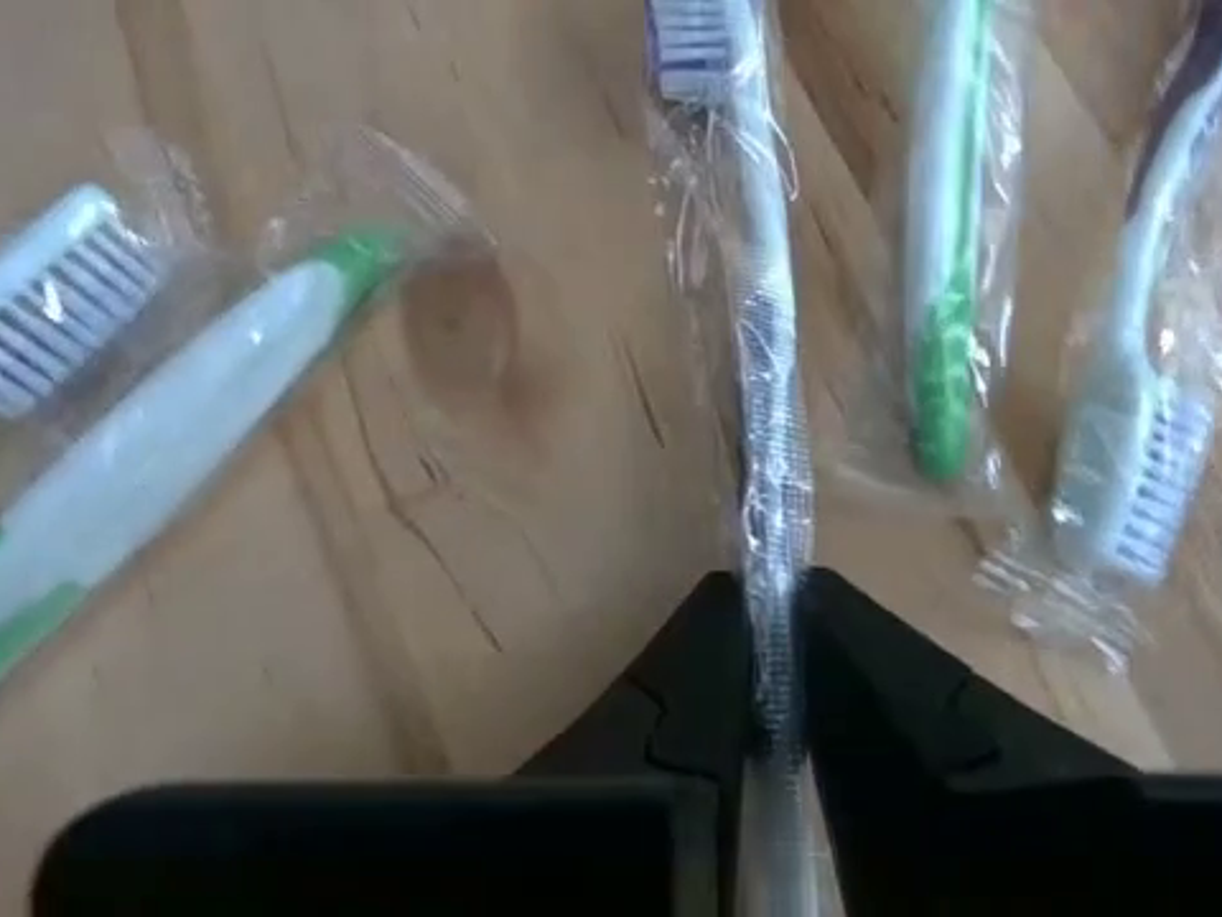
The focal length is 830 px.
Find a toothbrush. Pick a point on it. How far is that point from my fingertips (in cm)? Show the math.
Where the fingertips would meet: pixel (780, 596), depth ≈ 10.9 cm
Toothbrush: pixel (105, 497), depth ≈ 10.2 cm
Ahead = object depth - fingertip depth = 10.2 - 10.9 = -0.7 cm
Right of the fingertips ≈ -8.5 cm
Down from the fingertips ≈ -1.3 cm
Distance = sqrt(ahead^2 + right^2 + down^2) = sqrt((-0.7)^2 + (-8.5)^2 + (-1.3)^2) = 8.6 cm
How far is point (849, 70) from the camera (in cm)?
13.8
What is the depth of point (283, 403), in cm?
11.3
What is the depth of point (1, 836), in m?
0.096
